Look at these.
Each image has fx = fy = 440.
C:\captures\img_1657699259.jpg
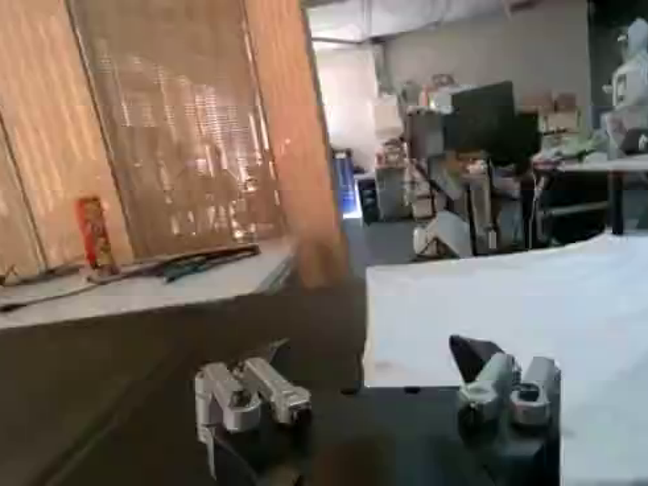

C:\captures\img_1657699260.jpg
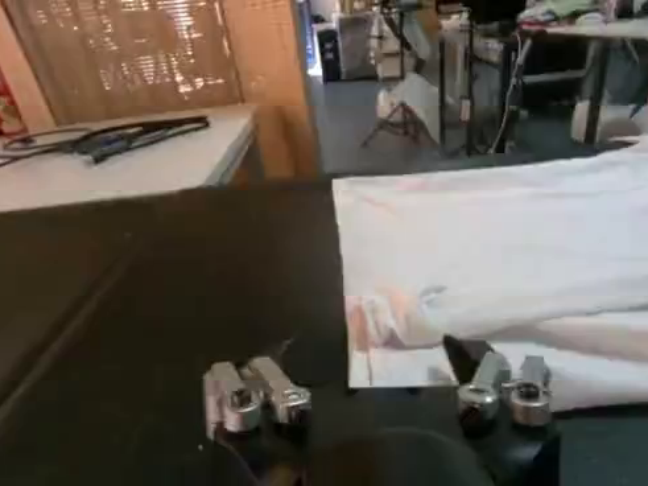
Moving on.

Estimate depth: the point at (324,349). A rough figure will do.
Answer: 0.3 m
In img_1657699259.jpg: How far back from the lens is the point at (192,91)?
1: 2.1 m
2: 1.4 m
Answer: 2
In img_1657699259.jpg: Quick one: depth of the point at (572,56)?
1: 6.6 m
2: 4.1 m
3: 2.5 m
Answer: 1
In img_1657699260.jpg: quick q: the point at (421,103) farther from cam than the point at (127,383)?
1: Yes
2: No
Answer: 1
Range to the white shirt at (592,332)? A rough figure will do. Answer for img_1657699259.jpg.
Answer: 0.4 m
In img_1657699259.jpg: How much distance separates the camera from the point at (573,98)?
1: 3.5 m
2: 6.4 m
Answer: 2
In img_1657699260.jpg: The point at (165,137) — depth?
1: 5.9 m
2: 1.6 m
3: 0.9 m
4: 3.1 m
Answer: 3
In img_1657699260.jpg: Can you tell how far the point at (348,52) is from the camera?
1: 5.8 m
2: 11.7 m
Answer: 1
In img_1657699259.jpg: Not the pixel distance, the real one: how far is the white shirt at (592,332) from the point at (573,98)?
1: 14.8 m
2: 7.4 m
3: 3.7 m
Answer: 2
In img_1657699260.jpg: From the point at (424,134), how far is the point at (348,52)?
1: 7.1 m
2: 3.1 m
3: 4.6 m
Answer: 2
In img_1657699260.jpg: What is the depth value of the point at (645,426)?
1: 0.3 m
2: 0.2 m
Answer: 2
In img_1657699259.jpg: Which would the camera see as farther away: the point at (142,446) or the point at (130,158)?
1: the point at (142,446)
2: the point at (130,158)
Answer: 2
